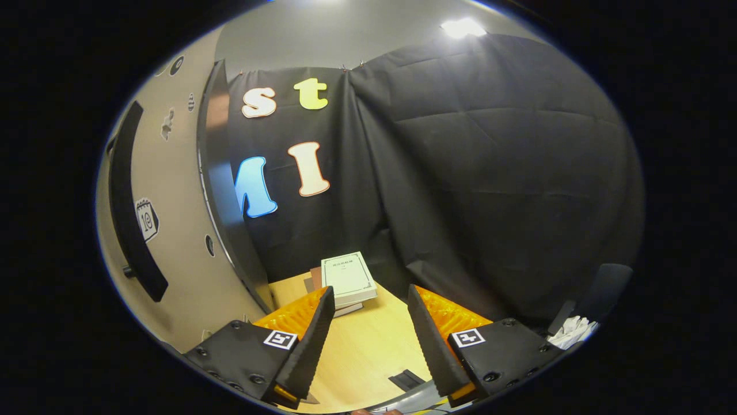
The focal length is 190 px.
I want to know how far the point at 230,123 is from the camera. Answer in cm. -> That's 22.9 centimeters.
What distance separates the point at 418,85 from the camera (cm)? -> I'd say 24.6 centimeters.
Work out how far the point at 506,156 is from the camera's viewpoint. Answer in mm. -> That's 200 millimeters.
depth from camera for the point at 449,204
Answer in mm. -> I'd say 284 millimeters.
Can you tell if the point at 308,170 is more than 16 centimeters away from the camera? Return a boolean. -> True
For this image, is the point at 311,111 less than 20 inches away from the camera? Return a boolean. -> True
